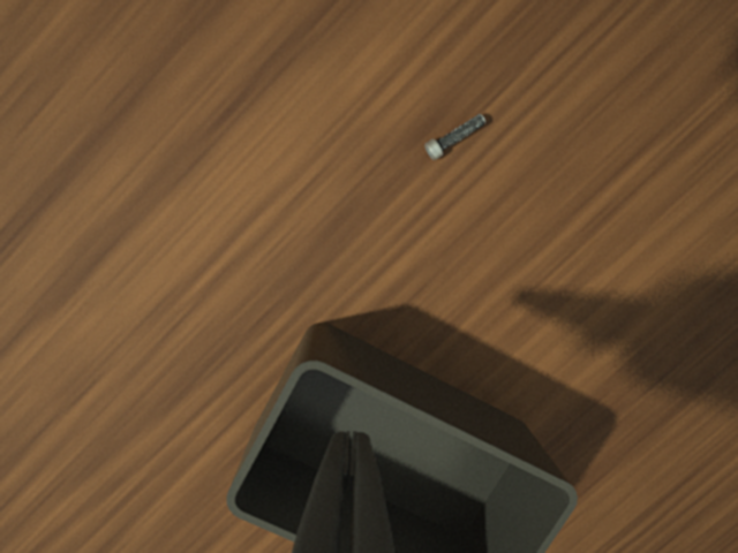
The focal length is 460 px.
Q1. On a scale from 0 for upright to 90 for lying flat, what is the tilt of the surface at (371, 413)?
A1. approximately 90 degrees

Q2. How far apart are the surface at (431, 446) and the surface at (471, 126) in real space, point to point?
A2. approximately 16.6 centimeters

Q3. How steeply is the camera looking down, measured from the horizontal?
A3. approximately 79 degrees

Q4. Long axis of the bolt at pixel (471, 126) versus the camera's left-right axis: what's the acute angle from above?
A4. approximately 32 degrees

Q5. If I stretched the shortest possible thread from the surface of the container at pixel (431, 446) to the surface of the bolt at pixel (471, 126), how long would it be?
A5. approximately 9.6 centimeters

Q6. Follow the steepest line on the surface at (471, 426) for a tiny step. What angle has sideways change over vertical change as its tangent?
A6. approximately 0 degrees

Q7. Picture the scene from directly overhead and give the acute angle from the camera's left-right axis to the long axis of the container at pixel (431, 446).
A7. approximately 28 degrees

